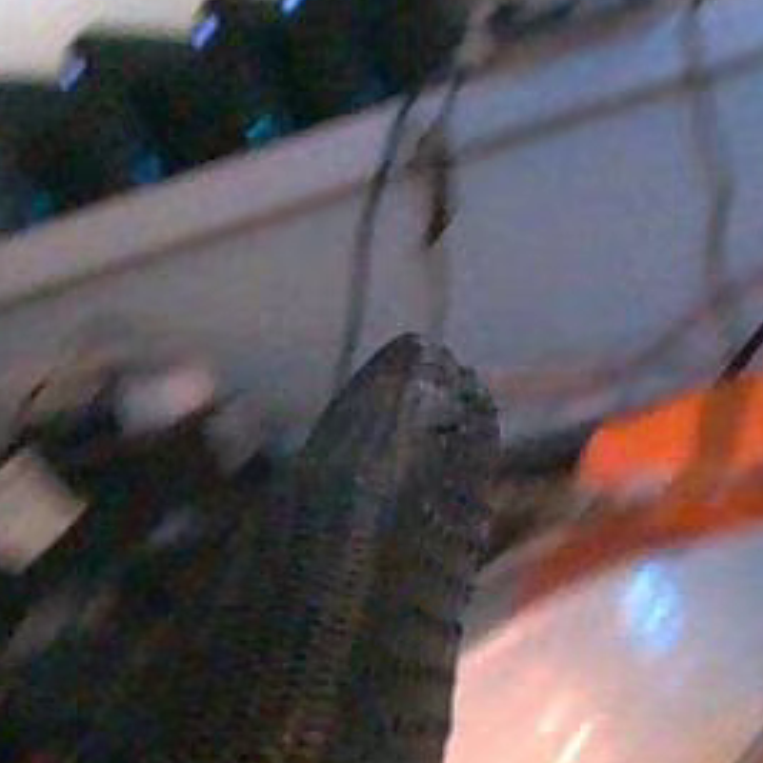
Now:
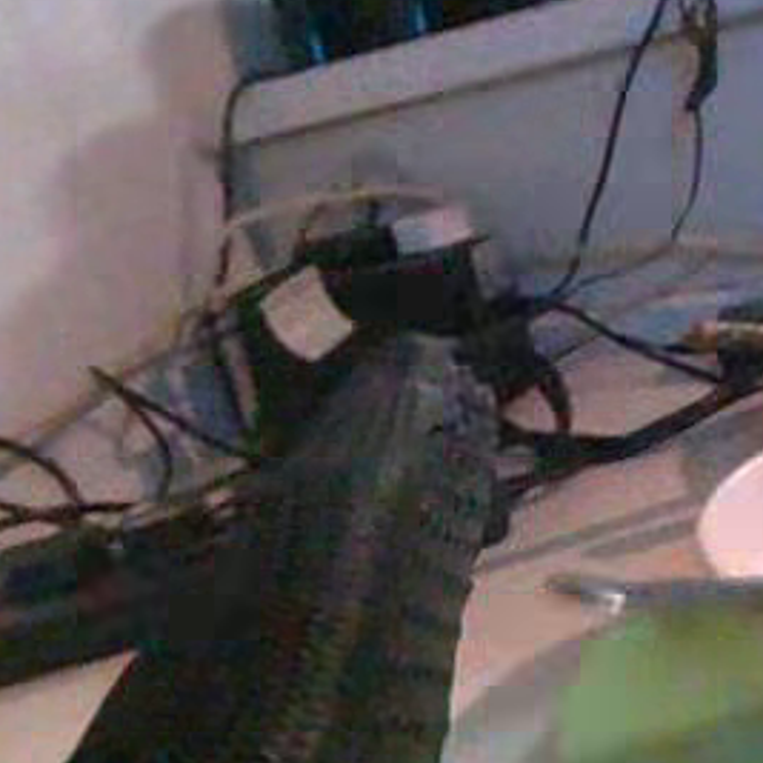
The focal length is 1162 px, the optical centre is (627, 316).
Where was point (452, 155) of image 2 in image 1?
[190, 311]
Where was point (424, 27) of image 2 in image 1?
[149, 176]
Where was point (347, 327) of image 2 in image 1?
[78, 508]
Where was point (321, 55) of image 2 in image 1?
[34, 215]
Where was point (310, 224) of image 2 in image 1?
[31, 399]
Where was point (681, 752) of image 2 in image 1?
out of view
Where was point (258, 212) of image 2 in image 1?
out of view
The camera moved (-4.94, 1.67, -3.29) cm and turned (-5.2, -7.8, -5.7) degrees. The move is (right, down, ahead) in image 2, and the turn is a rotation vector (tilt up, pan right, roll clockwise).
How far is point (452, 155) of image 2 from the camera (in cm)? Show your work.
Same point in image 1: (190, 311)
Lens distortion: small
With the camera's turn undone = (190, 311) rotated by (5.2, 7.8, 5.7) degrees = (368, 173)
Parallax in x = 368 − 452 = -84 px
Pixels from centre = 368 − 627 = -259 px
Depth = (focal length × move right − pixels from centre × move ahead) ÷ parallax = (1162 × (-4.94) − (-259) × (-3.29)) ÷ (-84) = (-5740.28 − 852.11) ÷ (-84) = -6592.39 ÷ (-84) = 78.5 cm
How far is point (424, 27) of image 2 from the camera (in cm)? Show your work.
Same point in image 1: (149, 176)
Lens distortion: small
With the camera's turn undone = (149, 176) rotated by (5.2, 7.8, 5.7) degrees = (339, 38)
Parallax in x = 339 − 424 = -85 px
Pixels from centre = 339 − 627 = -288 px
Depth = (focal length × move right − pixels from centre × move ahead) ÷ parallax = (1162 × (-4.94) − (-288) × (-3.29)) ÷ (-85) = (-5740.28 − 947.52) ÷ (-85) = -6687.8 ÷ (-85) = 78.7 cm
